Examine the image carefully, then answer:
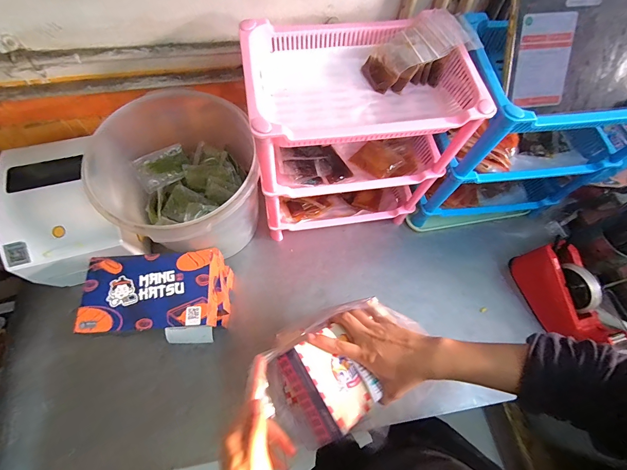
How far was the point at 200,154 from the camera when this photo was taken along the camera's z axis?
0.611 meters

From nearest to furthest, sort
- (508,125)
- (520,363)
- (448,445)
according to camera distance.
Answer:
(520,363) < (508,125) < (448,445)

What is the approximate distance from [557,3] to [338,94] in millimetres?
291

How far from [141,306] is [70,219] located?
0.650 feet

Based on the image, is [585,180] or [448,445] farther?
[585,180]

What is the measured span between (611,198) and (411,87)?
47.9cm

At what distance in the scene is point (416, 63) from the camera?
418mm

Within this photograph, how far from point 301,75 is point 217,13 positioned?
155 millimetres

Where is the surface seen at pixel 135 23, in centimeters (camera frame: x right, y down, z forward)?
(-26.1, -31.1, 44.5)

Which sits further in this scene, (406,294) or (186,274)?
(406,294)

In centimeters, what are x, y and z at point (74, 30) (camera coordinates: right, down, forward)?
(-34.1, -29.1, 43.2)

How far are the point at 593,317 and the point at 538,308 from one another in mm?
80

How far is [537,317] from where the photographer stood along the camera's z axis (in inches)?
24.00

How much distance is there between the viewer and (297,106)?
0.440 meters

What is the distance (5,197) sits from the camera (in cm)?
47.5

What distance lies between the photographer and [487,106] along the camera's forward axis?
380mm

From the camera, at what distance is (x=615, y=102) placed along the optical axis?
43.9 centimetres

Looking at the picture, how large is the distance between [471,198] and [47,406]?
89.6cm

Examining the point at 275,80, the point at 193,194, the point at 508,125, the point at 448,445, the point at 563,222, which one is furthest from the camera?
the point at 563,222

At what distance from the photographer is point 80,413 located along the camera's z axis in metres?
0.506

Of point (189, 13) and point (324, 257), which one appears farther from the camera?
point (324, 257)

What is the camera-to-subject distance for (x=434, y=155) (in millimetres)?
520

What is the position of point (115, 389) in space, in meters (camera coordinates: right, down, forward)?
(-0.337, 0.262, 0.524)
